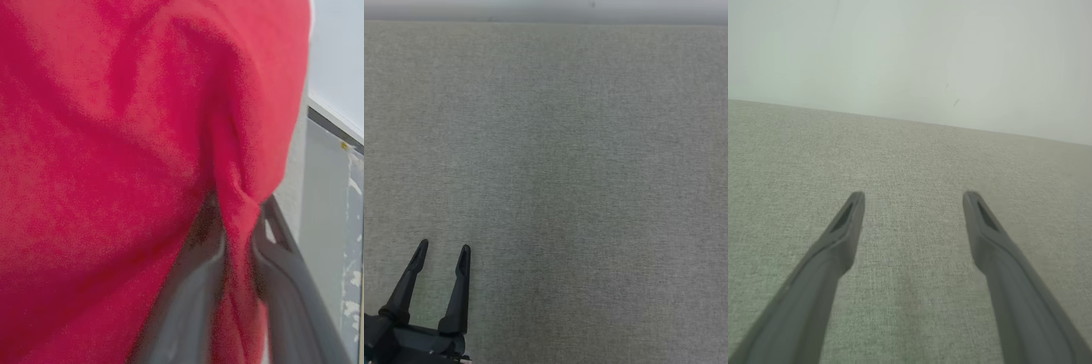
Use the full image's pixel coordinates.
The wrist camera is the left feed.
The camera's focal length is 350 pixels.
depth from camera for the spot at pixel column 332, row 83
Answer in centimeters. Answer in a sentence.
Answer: That's 61.8 centimetres.
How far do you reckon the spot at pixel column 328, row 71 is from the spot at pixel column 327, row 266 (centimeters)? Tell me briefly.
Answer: 46.5 centimetres
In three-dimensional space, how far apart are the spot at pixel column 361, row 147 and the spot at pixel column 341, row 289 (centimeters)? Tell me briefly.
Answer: ~38.1 centimetres
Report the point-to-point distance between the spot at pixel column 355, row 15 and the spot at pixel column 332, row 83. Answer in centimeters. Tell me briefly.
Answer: Close to 18.2 centimetres.
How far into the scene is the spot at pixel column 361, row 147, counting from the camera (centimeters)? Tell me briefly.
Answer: 86.6 centimetres from the camera.
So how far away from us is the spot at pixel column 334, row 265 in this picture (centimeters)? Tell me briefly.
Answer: Depth: 81.3 centimetres.
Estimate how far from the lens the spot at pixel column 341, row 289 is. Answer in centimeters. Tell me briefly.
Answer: About 81.7 centimetres from the camera.
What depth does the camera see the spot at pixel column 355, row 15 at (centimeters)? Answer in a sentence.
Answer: Its depth is about 44.7 centimetres.
